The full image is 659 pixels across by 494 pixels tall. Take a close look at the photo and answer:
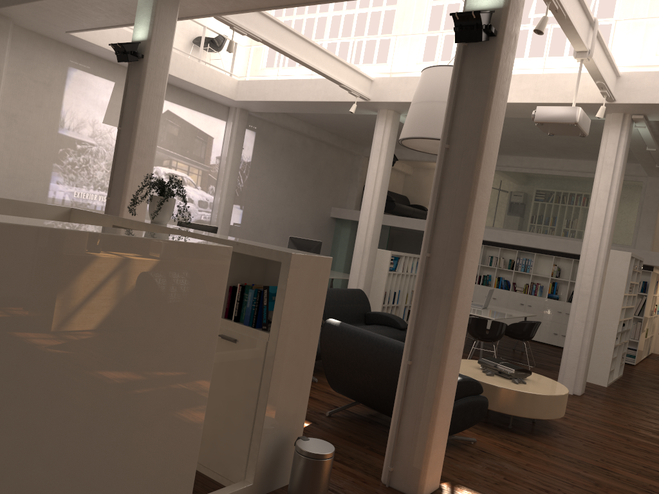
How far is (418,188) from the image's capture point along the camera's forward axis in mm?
23593

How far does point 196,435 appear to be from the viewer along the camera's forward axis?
3.78 m

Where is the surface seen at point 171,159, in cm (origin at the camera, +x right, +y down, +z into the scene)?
(-395, -218, 1427)

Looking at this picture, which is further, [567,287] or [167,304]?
[567,287]

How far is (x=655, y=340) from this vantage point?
18.3 m

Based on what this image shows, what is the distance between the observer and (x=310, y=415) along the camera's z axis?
21.5 ft

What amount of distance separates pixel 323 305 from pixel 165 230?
1.62m

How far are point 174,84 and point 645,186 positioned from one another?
12619 millimetres

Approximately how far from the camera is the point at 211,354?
377 cm

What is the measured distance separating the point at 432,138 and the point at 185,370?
5486mm

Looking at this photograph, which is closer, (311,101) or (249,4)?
(249,4)

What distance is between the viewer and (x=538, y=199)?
56.1 ft

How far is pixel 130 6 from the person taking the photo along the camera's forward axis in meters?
8.69

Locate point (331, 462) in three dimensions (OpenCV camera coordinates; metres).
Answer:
(0.01, 1.64, 4.36)

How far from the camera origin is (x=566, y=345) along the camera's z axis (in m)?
10.2

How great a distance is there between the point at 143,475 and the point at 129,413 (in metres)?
0.45

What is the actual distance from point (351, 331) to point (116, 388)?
10.9 ft

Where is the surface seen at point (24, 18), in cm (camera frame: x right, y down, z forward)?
(-551, -414, 1032)

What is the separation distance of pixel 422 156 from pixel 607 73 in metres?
10.5

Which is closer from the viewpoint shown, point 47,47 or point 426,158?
point 47,47

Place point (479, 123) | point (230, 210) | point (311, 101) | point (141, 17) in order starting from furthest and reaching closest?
point (230, 210) > point (311, 101) > point (141, 17) > point (479, 123)

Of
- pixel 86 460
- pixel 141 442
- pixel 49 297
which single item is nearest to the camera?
pixel 49 297

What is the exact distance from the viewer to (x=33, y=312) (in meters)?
2.76
